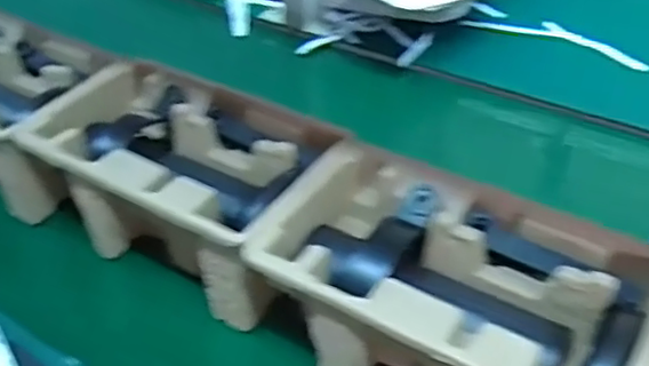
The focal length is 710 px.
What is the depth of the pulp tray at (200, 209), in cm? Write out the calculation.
Edge pixels: (14, 133), (341, 137)
Physical size ≈ 25.9 cm
Size in pixels = √((341 - 14)² + (137 - 133)²) = 327 px
Depth = focal length × physical size / size in pixels = 710 × 25.9 / 327 = 56.2 cm
